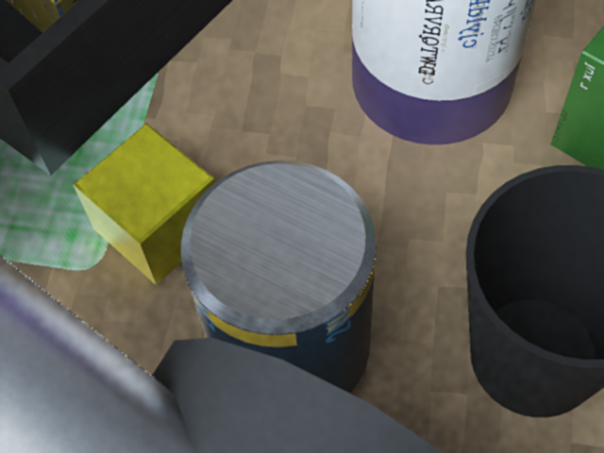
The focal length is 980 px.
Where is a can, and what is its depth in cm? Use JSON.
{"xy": [285, 267], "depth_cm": 36.1}
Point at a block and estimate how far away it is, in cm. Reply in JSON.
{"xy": [143, 200], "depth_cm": 45.1}
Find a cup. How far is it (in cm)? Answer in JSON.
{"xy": [539, 291], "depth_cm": 46.0}
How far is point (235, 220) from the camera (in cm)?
37.2
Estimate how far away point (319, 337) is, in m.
0.365
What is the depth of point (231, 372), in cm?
23.2
